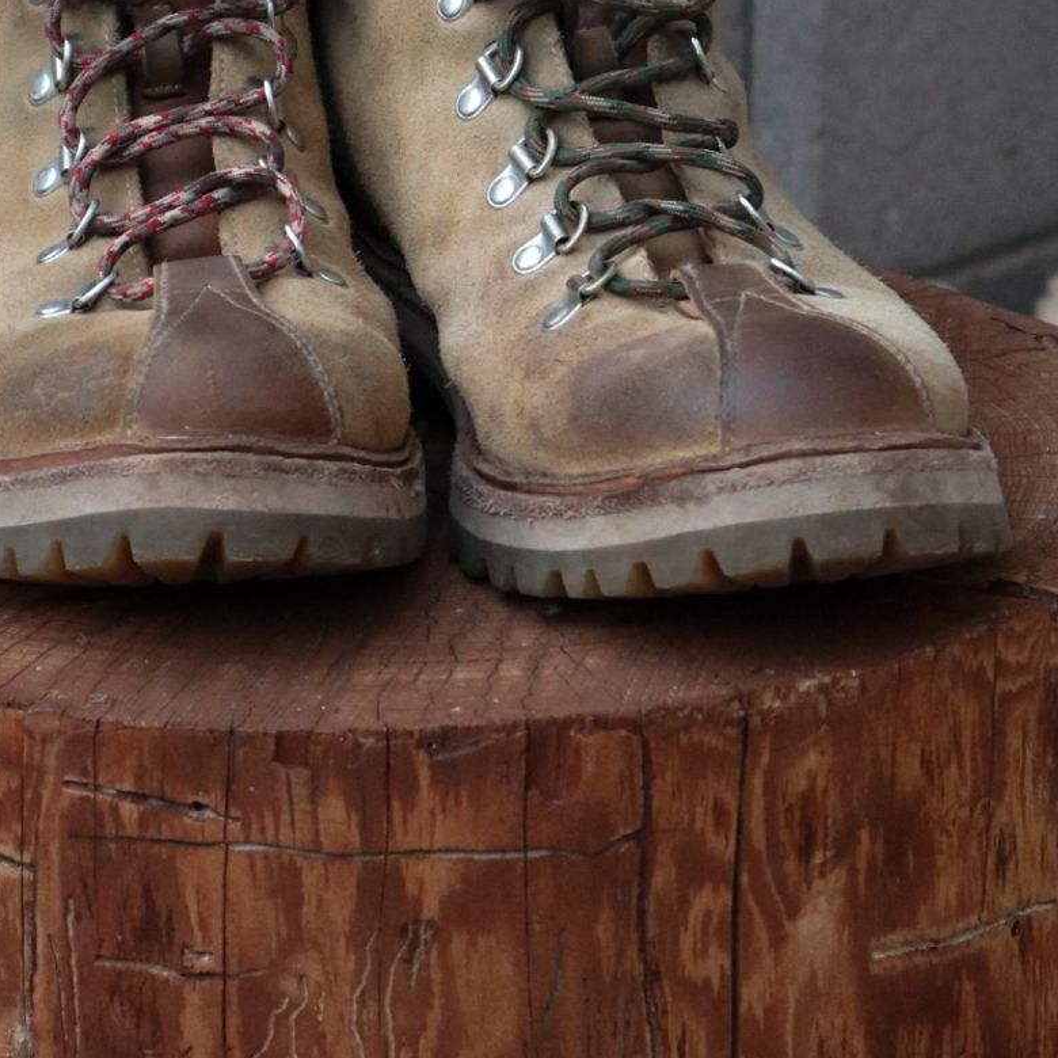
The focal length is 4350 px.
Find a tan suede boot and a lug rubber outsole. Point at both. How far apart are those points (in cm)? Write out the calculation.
Tan suede boot: at (132, 130), depth ≈ 103.6 cm
Lug rubber outsole: at (737, 526), depth ≈ 95.5 cm
Gap across the image ≈ 16.6 cm
Depth gap = 103.6 − 95.5 = 8.1 cm
Straight-line distance = √(gap across the image² + depth gap²) = √(16.6² + 8.1²) = 18.5 cm
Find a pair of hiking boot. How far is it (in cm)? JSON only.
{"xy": [370, 139], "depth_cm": 109.3}
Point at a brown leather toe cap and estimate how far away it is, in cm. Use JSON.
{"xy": [799, 362], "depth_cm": 97.0}
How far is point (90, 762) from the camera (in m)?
0.957
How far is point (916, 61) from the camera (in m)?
1.813
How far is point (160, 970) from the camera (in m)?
0.968
